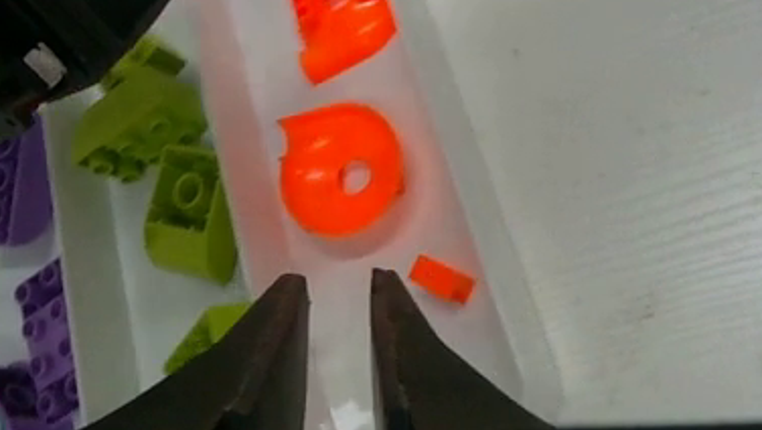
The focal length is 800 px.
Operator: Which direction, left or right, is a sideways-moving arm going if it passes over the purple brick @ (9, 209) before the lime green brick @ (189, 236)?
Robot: right
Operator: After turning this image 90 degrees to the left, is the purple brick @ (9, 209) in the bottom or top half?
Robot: bottom
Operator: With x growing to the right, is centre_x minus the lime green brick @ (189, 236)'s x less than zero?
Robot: no
